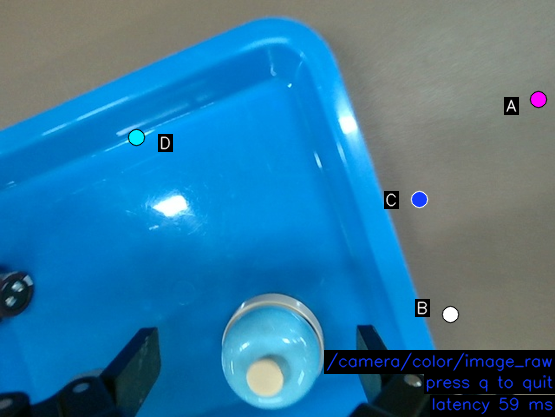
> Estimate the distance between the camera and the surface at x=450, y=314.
About 0.205 metres.
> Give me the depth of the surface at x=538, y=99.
About 0.191 metres.
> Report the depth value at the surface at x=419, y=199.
About 0.202 metres.
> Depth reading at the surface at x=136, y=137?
About 0.215 metres.
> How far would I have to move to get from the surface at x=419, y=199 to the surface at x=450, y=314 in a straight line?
About 0.073 metres.
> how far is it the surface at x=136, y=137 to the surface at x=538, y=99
About 0.242 metres.
